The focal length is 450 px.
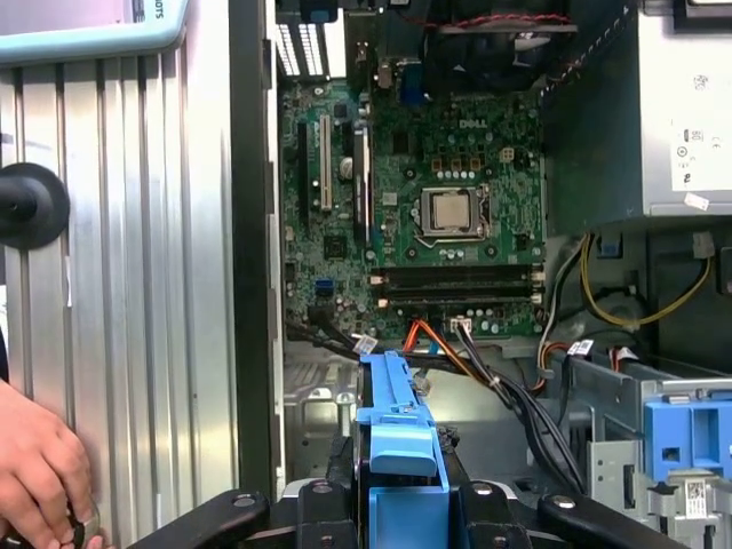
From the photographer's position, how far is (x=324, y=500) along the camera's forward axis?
105 mm

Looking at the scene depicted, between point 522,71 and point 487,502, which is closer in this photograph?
point 487,502

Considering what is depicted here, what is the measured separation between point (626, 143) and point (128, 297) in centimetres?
44.1

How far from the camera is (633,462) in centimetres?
28.2

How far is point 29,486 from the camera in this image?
375 millimetres

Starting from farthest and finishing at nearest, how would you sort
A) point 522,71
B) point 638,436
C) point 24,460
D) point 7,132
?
point 7,132 > point 24,460 > point 522,71 > point 638,436

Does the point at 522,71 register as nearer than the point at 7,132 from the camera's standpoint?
Yes

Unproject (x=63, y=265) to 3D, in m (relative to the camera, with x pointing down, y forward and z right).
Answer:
(-0.013, 0.435, -0.294)

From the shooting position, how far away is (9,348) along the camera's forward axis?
17.04 inches

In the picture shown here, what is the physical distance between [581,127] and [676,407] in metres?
0.22

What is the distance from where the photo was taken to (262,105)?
0.27 m

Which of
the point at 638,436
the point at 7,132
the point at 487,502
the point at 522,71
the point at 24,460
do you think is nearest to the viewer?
the point at 487,502

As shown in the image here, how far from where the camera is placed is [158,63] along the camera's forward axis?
435mm

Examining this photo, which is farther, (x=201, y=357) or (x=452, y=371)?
(x=201, y=357)

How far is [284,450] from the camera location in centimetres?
27.7

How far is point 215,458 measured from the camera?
0.43 metres

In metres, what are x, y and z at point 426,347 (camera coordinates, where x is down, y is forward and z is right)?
(0.058, 0.393, 0.052)

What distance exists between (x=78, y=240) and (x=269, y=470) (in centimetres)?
31.8

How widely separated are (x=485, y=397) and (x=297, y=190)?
26.9 cm

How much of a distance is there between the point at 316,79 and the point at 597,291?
1.102ft

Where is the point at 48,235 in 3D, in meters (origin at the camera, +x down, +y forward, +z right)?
(-0.043, 0.431, -0.306)

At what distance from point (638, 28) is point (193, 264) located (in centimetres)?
40.1

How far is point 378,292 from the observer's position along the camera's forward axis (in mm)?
410
